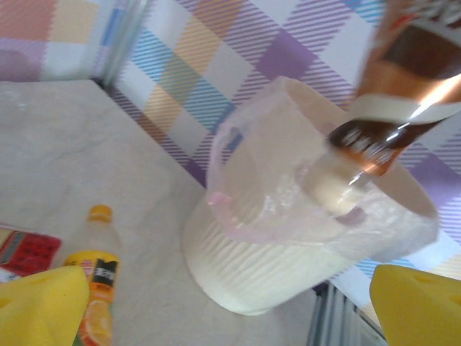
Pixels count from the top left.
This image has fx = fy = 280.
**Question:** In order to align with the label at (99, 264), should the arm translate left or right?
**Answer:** left

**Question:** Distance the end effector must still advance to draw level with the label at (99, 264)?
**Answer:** approximately 16.9 centimetres

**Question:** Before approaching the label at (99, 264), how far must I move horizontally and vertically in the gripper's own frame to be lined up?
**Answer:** 14.1 centimetres left, 15.6 centimetres down

